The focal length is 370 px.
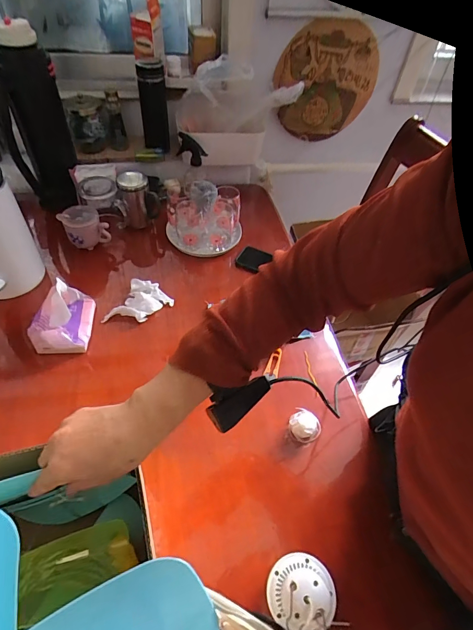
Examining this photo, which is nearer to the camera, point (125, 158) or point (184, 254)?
point (184, 254)

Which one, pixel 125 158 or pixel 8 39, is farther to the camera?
pixel 125 158

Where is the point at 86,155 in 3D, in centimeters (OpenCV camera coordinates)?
(-42.0, -44.8, 103.1)

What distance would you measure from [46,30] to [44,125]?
16.94 inches

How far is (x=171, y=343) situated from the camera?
73.9 cm

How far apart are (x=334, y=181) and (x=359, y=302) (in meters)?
1.040

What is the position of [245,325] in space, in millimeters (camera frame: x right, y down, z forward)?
(8, 10, 355)

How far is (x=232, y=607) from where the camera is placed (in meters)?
0.352

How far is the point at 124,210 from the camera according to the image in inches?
35.22

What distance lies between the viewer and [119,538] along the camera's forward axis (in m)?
0.466

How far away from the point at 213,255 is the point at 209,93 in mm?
405

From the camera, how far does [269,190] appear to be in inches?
47.21

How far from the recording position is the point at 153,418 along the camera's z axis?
0.338m

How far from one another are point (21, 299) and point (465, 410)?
2.637 ft

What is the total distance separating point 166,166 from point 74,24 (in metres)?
0.394

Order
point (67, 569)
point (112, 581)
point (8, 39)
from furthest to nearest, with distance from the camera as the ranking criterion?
point (8, 39)
point (67, 569)
point (112, 581)

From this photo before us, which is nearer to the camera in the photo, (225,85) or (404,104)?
(225,85)

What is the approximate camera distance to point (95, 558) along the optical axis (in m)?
0.438

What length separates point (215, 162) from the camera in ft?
3.363

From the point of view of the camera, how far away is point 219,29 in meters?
1.019

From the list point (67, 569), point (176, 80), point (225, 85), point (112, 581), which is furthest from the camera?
point (176, 80)

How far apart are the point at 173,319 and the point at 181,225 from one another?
0.271 meters

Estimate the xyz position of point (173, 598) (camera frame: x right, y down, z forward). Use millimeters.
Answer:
(-53, 240, 310)
